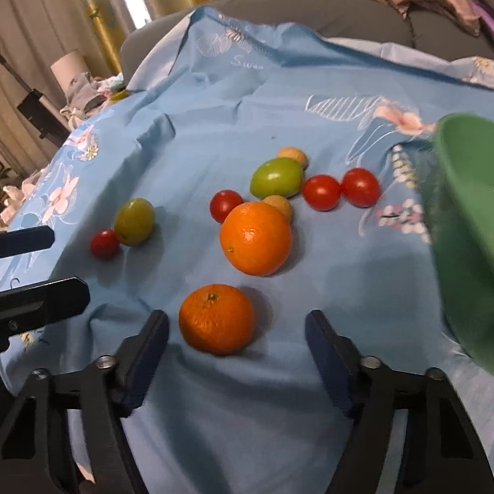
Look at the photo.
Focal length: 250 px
Of the green fruit at column 279, row 176 and the small orange at column 217, row 316, the camera is closer to the small orange.
As the crow flies, the small orange at column 217, row 316 to the green fruit at column 279, row 176 is 116mm.
The real width of the small orange at column 217, row 316 is roughly 41mm.
